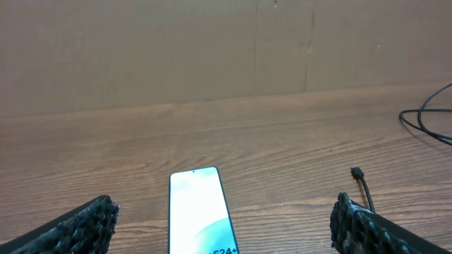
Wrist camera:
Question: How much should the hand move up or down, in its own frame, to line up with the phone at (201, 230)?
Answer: Go 152 mm down.

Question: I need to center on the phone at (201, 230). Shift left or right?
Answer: Left.

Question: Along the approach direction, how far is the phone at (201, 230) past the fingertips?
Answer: 115 mm from the fingertips.

